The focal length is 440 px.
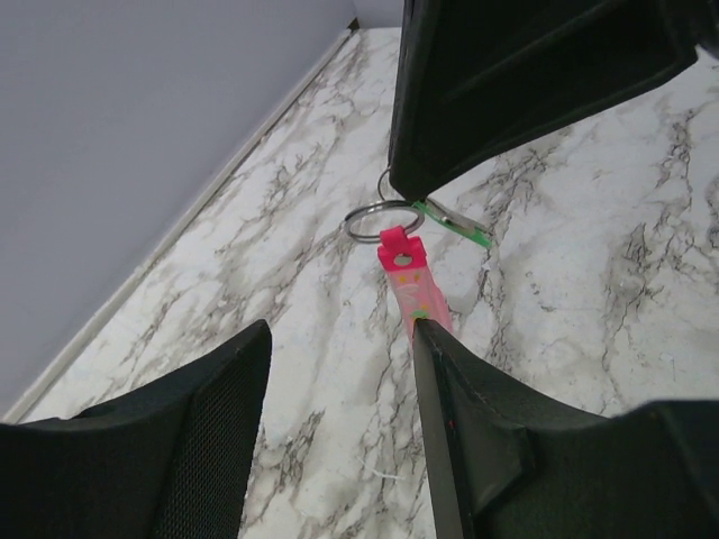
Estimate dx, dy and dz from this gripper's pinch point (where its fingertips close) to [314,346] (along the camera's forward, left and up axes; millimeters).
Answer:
(260, 39, -47)

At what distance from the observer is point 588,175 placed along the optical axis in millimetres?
408

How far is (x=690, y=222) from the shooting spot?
34.9cm

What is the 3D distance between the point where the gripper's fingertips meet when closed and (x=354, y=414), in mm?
229

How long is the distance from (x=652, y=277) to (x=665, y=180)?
0.103m

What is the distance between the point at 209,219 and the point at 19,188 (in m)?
0.202

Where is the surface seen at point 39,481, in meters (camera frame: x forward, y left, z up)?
(0.047, 0.035, -0.022)

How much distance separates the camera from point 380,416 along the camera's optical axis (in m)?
0.349

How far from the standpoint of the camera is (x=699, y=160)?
0.377m

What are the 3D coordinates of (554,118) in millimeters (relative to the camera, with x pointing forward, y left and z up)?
(115, -50, 41)

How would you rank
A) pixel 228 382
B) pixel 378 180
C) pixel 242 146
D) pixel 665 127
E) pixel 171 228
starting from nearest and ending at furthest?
pixel 228 382 < pixel 665 127 < pixel 378 180 < pixel 171 228 < pixel 242 146

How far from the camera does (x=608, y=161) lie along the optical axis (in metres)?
0.409

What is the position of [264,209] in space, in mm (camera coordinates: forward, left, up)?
(552, 124, 83)

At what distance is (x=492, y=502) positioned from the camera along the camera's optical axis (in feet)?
0.218

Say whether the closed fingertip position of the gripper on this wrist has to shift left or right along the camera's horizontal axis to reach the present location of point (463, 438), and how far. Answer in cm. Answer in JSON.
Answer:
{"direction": "right", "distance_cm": 2.6}

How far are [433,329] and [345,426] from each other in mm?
251

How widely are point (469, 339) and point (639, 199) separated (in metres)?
0.193

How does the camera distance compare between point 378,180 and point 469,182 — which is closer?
point 469,182

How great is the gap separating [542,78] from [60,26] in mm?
542

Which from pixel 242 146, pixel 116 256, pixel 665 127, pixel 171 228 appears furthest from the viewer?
pixel 242 146

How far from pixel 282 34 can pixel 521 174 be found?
0.454 metres

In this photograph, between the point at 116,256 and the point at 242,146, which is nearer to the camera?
the point at 116,256

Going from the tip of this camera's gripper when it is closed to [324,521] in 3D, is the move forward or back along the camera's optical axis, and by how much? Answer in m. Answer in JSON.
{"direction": "forward", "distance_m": 0.170}

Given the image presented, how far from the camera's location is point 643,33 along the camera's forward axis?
3.98 inches

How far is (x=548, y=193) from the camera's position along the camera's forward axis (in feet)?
1.354

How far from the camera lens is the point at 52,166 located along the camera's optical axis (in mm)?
485

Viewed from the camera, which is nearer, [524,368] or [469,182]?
[524,368]
